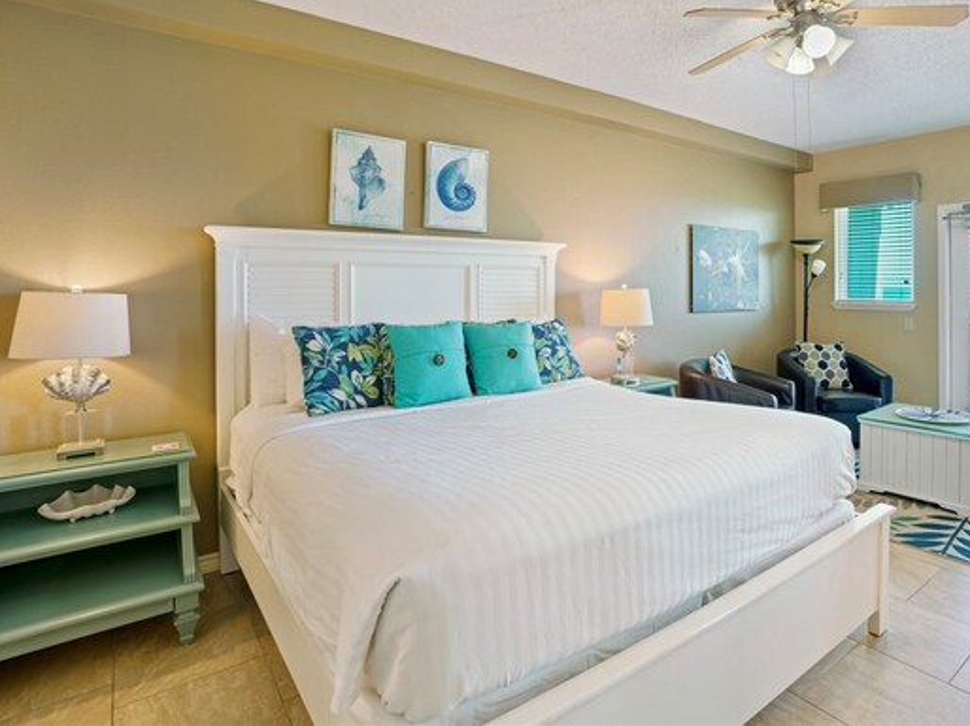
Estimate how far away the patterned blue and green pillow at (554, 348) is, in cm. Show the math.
Edges: (550, 320), (564, 381)
Real span ≈ 36.0 cm
Span in the image = √((564 − 550)² + (381 − 320)²) = 63 px
Focal length ≈ 570 px
Depth = focal length × real span / span in the image = 570 × 36.0 / 63 = 325.7 cm
